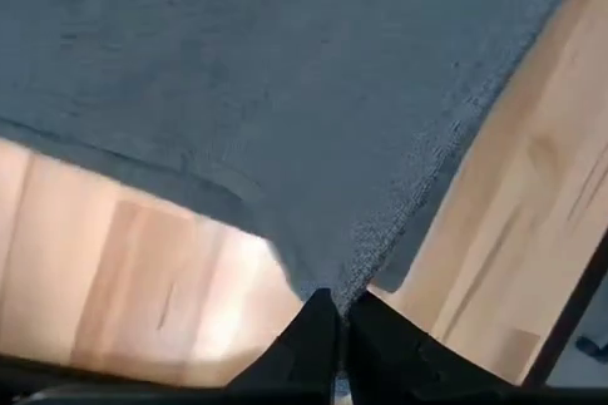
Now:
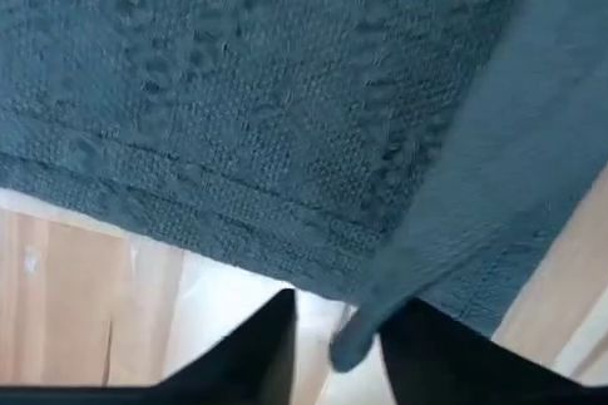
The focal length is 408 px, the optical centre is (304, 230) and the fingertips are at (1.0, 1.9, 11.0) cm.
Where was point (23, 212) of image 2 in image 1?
[133, 203]
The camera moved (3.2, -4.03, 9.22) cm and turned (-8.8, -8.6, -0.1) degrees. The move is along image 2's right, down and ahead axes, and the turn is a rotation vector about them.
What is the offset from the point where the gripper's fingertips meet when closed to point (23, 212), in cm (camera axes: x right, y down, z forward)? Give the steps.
In image 1: (133, 203)
Lens distortion: small
Without the rotation = (133, 203) rotated by (8.8, 8.6, 0.1) degrees = (199, 142)
Shift in x = 199 - 23 = 176 px
Pixels from centre = 199 - 304 = -105 px
Depth = (focal length * move right - pixels from centre * move ahead) / shift = (408 * 3.2 - (-105) * 9.22) / 176 = (1305.6 - (-968.1)) / 176 = 2273.7 / 176 = 12.9 cm
Right of the camera = (x - centre x) * depth / focal length = (23 - 304) * 12.9 / 408 = -8.9 cm
Down from the camera = (y - centre y) * depth / focal length = (212 - 230) * 12.9 / 408 = -0.6 cm
From the fingertips = (right, down, depth) - fingertips = (-8.9, -0.6, 12.9) - (1.0, 1.9, 11.0) = (-9.9, -2.5, 1.9) cm
Would the fingertips close on that exact spot? no
